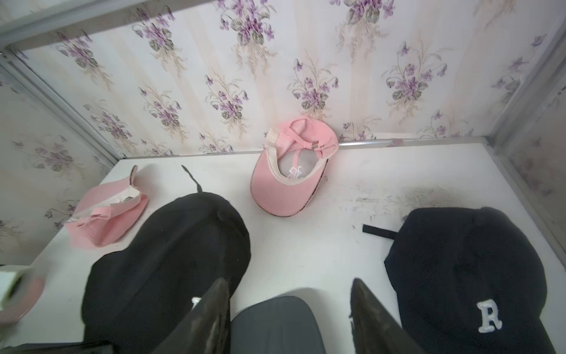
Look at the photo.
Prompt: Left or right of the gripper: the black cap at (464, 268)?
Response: Right.

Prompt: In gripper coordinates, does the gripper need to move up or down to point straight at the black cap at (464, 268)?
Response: Down.

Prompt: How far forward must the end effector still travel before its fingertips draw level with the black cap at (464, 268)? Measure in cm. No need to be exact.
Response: Approximately 11 centimetres.

